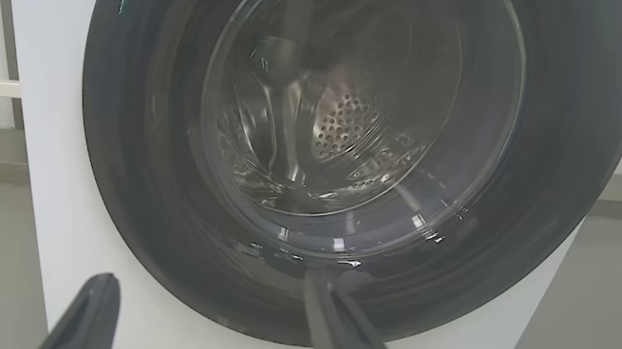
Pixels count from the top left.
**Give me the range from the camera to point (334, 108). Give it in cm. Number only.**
47.5

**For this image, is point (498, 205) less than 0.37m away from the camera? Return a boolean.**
false

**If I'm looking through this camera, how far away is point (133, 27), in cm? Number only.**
32.9

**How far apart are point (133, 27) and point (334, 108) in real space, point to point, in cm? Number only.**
21.4

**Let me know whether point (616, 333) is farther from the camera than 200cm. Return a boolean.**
false

